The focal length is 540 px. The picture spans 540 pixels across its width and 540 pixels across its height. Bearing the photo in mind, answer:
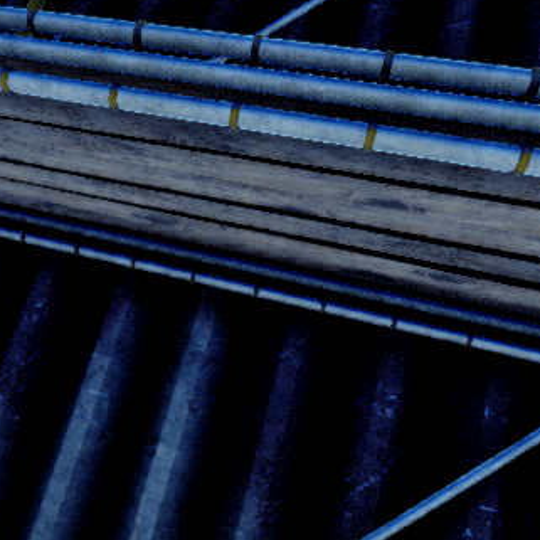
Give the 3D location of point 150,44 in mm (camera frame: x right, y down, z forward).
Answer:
(-356, -653, 1565)

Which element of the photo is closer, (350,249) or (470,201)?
(470,201)

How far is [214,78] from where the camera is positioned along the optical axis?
4.92 feet

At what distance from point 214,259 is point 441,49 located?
6.37 feet

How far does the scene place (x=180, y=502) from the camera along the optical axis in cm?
267

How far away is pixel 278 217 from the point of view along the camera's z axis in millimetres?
2351

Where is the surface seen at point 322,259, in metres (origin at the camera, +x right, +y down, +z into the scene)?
(0.23, -0.04, 2.62)

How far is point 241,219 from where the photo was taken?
245 centimetres

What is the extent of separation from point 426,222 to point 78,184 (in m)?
1.55

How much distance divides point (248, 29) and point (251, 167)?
2.18 metres

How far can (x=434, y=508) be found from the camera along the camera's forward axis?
8.88ft

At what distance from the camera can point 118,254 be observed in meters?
2.93

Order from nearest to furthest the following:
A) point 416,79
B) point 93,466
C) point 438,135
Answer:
point 438,135 < point 416,79 < point 93,466

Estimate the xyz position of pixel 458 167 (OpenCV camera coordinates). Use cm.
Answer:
(56, -31, 177)

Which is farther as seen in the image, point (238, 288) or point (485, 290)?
point (238, 288)

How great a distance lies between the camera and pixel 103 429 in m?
2.79

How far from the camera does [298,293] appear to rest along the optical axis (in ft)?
9.78

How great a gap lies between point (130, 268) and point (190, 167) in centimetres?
113

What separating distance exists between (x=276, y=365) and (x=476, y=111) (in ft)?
5.71

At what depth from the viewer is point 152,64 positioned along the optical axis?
151cm

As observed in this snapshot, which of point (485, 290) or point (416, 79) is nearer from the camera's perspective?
point (416, 79)

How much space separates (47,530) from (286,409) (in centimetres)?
137

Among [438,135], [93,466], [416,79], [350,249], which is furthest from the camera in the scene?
[93,466]
